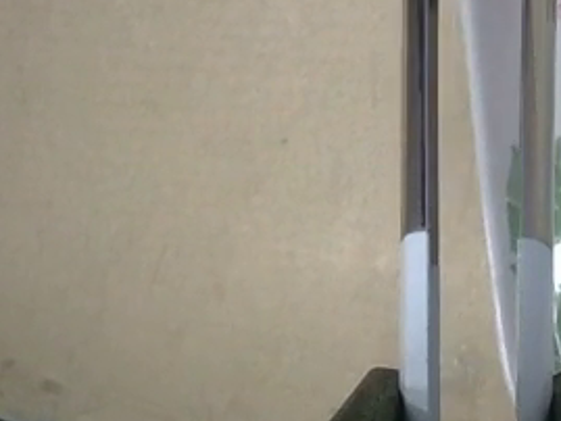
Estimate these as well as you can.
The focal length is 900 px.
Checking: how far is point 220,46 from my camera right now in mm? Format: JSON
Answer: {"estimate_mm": 270}
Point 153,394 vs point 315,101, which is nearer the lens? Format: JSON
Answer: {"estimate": "point 315,101"}
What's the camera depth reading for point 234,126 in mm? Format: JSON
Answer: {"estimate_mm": 274}
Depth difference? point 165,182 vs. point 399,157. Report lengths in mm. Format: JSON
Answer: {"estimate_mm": 43}
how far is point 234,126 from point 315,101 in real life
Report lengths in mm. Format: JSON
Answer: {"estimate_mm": 28}
